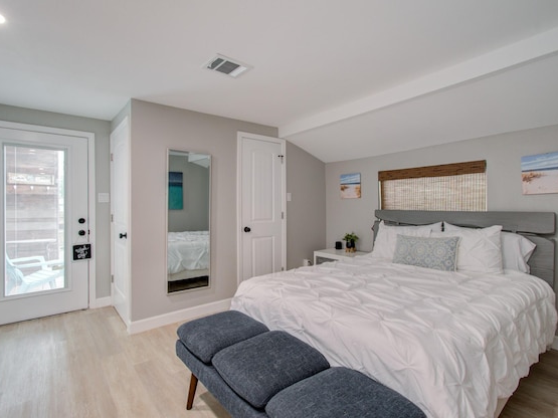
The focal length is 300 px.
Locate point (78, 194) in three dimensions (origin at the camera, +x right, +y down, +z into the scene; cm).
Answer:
(-244, -18, 352)

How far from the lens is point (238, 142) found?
375 cm

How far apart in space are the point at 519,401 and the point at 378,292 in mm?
1126

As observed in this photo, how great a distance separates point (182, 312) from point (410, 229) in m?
2.70

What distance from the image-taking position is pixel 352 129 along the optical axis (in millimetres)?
3601

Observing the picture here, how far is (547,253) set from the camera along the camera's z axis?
2750 millimetres

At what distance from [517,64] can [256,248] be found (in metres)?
3.02

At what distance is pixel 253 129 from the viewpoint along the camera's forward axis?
3.93 m

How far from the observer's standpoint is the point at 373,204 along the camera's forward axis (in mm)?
4149

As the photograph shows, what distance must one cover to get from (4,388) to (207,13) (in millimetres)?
2900

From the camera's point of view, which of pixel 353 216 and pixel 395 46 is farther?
pixel 353 216

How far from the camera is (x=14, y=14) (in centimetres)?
166

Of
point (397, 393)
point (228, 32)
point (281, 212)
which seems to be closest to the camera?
point (397, 393)

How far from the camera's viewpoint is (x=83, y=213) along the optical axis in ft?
11.7

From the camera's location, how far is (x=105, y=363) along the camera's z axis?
94.9 inches

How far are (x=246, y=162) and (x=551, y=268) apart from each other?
319cm

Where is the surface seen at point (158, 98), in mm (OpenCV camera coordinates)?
(-1245, -1131, 3013)

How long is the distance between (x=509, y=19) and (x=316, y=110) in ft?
6.20

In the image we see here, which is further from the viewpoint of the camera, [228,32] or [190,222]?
[190,222]

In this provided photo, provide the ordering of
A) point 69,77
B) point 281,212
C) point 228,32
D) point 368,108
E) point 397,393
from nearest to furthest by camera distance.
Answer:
point 397,393 < point 228,32 < point 69,77 < point 368,108 < point 281,212

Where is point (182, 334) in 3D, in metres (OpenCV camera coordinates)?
(-0.64, 0.82, 1.94)

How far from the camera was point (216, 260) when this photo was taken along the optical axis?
358 centimetres

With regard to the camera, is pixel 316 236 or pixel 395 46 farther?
pixel 316 236
